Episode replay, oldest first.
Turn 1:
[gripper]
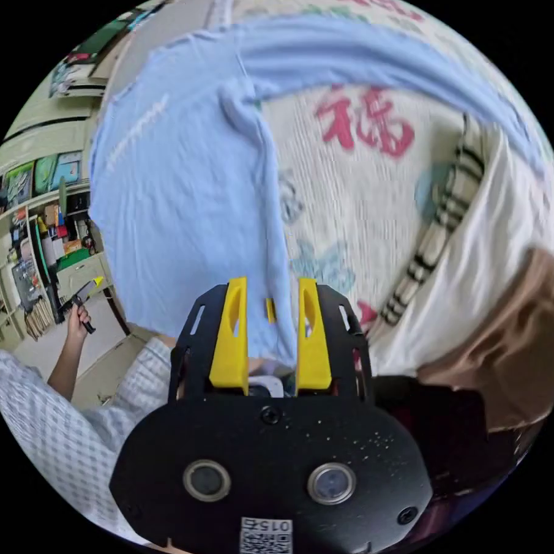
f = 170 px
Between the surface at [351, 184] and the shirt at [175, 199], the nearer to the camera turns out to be the surface at [351, 184].
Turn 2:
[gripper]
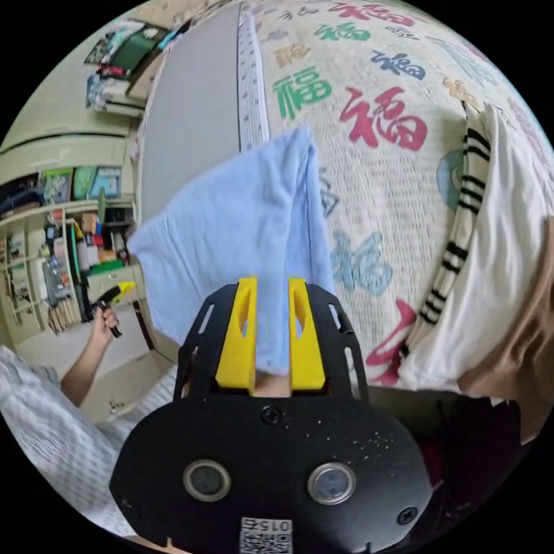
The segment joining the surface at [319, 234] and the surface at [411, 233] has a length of 12.6 cm.
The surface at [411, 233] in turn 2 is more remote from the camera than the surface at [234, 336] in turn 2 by 10.4 cm.
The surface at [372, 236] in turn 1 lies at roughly 20.3 cm from the camera.
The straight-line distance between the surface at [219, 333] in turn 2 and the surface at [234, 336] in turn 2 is 0.9 cm.
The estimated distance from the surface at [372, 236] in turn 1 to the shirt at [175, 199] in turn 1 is 31.9 cm.
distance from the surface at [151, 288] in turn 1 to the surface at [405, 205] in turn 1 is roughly 53.3 cm
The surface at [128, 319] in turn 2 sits 219.8 cm from the camera.
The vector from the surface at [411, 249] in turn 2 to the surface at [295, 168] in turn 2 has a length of 18.9 cm.
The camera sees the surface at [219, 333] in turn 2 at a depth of 7.7 cm.
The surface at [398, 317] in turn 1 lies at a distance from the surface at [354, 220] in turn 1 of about 15.2 cm.
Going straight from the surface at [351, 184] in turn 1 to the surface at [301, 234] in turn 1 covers 9.3 cm.
